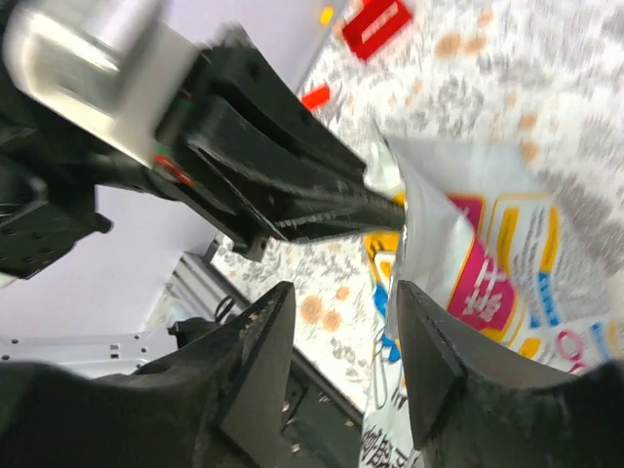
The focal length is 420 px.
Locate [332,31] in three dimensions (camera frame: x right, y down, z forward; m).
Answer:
(0.038, -0.354, 0.738)

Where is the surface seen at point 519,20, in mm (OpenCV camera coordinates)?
(254, -262, 497)

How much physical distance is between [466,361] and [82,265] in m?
0.780

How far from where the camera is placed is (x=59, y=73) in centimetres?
14.9

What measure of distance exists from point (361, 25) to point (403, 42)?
80mm

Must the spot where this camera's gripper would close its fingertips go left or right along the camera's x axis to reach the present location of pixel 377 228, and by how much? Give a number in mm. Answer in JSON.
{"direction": "right", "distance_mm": 24}

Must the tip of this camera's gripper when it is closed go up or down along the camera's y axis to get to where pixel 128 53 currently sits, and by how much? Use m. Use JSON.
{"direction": "up", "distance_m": 0.081}

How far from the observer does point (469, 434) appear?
64 millimetres

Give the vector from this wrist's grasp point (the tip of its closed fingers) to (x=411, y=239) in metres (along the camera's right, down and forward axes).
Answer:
(0.035, -0.017, 0.046)

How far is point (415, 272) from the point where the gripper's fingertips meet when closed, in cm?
5.6

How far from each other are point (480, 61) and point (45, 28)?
1.661 feet

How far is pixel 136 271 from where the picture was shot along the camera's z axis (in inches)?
31.50

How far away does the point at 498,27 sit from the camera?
514 millimetres

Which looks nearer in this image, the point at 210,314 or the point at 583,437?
the point at 583,437

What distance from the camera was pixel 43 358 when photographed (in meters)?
0.429

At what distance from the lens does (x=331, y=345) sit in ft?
1.787

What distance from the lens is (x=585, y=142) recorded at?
40.7 centimetres

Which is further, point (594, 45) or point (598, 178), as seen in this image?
point (594, 45)

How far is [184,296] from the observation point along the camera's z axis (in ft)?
2.591

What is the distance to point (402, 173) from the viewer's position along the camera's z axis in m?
0.197

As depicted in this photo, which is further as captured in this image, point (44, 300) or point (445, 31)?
point (44, 300)

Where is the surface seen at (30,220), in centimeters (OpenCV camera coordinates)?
(-16.0, -0.7, 25.3)

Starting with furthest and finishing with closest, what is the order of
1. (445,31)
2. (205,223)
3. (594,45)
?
(205,223), (445,31), (594,45)

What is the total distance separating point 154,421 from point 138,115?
14.5cm

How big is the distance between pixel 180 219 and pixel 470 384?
800 millimetres

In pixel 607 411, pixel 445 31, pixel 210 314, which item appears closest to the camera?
pixel 607 411
